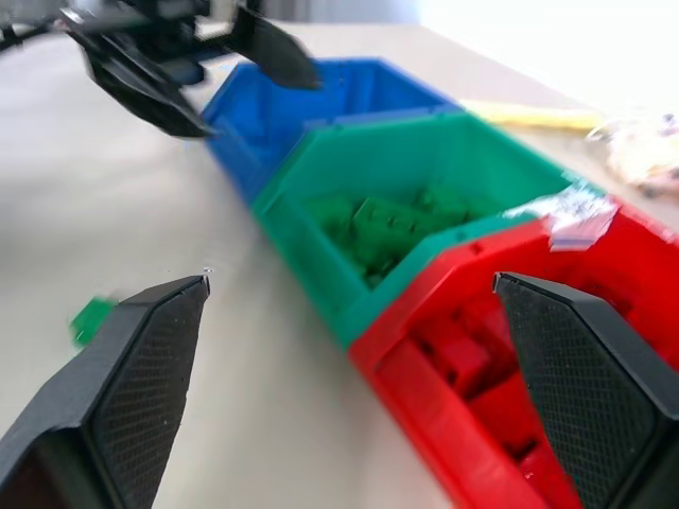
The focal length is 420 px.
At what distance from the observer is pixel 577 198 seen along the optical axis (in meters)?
0.24

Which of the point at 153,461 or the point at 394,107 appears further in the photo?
the point at 394,107

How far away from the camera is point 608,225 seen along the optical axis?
240 mm

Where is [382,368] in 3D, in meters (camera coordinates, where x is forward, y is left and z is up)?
(0.191, -0.022, -0.052)

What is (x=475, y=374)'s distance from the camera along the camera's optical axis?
7.18 inches

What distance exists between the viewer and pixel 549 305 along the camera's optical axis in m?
0.08

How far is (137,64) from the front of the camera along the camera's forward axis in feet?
0.59

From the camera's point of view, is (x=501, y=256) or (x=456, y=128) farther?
(x=456, y=128)

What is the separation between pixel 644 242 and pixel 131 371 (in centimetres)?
26.2

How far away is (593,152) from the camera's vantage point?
0.48 metres

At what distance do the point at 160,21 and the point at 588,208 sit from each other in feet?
0.81

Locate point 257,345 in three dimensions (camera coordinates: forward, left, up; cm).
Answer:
(23.2, 4.3, -5.0)

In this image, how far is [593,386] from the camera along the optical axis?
0.07 meters

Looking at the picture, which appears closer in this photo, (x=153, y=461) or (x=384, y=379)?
(x=153, y=461)

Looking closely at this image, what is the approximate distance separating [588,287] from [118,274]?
280 mm

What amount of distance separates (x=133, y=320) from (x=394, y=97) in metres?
0.33

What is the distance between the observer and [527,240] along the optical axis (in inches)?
7.95

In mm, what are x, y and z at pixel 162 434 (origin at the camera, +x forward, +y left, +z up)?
(74, 30, -32)

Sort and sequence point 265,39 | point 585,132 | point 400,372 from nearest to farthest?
1. point 400,372
2. point 265,39
3. point 585,132

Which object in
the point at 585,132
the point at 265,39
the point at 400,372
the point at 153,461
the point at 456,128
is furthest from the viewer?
the point at 585,132

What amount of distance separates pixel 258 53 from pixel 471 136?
161 millimetres

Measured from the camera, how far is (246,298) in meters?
0.26

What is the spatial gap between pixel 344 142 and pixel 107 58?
0.13 m
